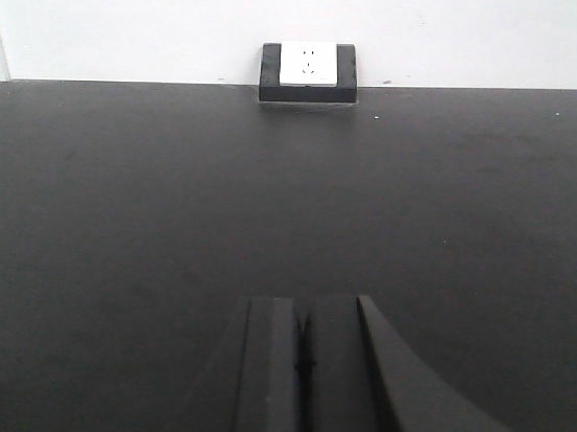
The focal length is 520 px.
what is distance of the surface at (396, 138) to the camera
Use a full sentence. In camera coordinates, the surface at (396, 138) has a depth of 64.3 cm.
In this picture, how far from the camera is the surface at (485, 63)? Use a full sentence. Measured from the camera, the surface at (485, 63) is 81.1 cm away.
how far apart the surface at (391, 15) and the surface at (61, 96)
Use a full sentence. Measured point to point, the surface at (391, 15) and the surface at (61, 96) are 51.3 cm apart.
Say whether the surface at (61, 96) is located less than 40 cm from the camera that shot this. Reply YES or NO. NO
What's the z-distance of the surface at (23, 92) from the camera? Use a full sentence. Along the camera's viewing axis, the surface at (23, 92) is 79.5 cm out.
Determine the distance from the surface at (396, 138) to the surface at (546, 5). Use a full sentence. The estimated distance from the surface at (546, 5) to the surface at (396, 138) is 35.4 cm.
